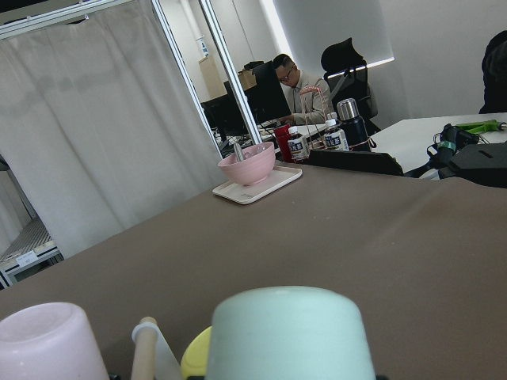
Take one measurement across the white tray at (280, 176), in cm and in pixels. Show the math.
Real size ≈ 24.9 cm
Edges: (224, 197), (301, 172)
Size in pixels = √((301 - 224)² + (197 - 172)²) = 81 px
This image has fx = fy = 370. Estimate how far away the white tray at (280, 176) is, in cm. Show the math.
Depth = focal length · real size / size in pixels = 370 · 24.9 / 81 = 113.7 cm
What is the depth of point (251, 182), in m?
1.166
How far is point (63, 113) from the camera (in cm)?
166.8
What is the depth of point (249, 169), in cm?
113.3
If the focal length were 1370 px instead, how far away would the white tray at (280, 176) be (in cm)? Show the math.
Depth = focal length · real size / size in pixels = 1370 · 24.9 / 81 = 421.1 cm
